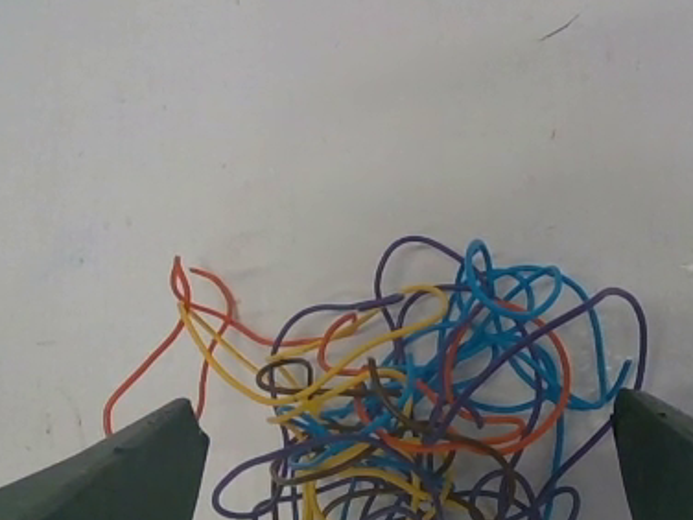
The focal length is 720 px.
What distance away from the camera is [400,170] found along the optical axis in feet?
0.82

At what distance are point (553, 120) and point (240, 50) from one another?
0.13 meters

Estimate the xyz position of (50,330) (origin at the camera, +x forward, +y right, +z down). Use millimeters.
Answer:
(309, -122, 30)

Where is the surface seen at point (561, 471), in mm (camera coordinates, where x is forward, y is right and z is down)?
(201, 63, 61)

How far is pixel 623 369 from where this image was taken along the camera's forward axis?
0.20 metres

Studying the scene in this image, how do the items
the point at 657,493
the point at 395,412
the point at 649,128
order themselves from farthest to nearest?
1. the point at 649,128
2. the point at 395,412
3. the point at 657,493

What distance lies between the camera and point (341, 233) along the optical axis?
256 mm

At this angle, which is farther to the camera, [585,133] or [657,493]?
[585,133]

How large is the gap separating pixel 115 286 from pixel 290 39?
12.0 cm

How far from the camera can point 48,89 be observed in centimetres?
34.3

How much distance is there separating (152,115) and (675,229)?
211mm

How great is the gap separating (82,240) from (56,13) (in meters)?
0.11

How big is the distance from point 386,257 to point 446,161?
38mm

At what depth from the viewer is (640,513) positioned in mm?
128

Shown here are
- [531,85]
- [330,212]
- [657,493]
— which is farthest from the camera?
[330,212]

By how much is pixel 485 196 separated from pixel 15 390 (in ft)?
0.70

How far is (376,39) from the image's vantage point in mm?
268

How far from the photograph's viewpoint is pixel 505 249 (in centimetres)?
22.7

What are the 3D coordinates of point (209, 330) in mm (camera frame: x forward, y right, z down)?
(270, -50, 27)

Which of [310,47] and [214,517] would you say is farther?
[310,47]

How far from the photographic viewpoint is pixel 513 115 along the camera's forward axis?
23.6 centimetres

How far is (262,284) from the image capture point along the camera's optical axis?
0.27m

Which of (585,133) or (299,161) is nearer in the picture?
(585,133)
